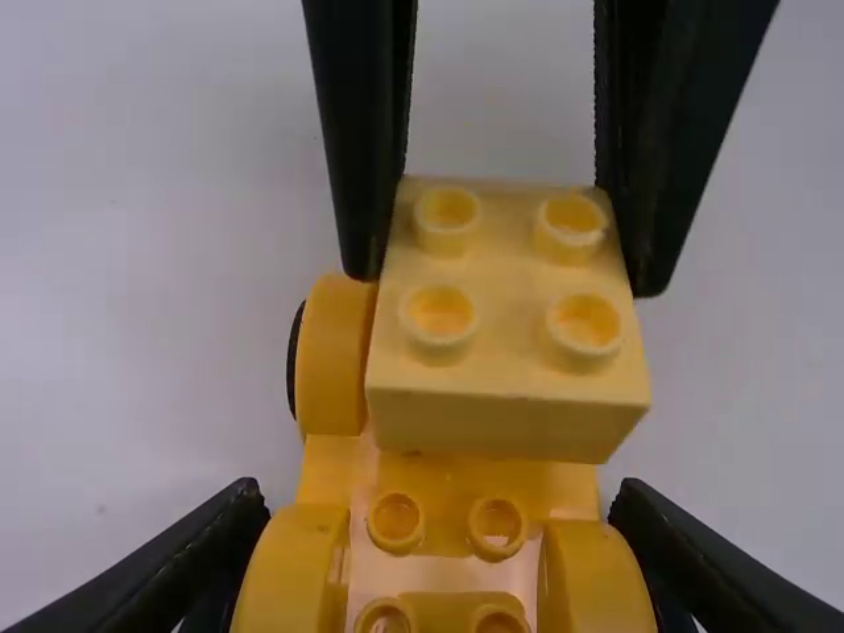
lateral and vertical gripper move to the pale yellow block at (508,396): 0.9 cm to the right / 3.7 cm up.
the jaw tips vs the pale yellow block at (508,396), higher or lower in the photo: Lower.
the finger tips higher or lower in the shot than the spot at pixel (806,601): Higher.
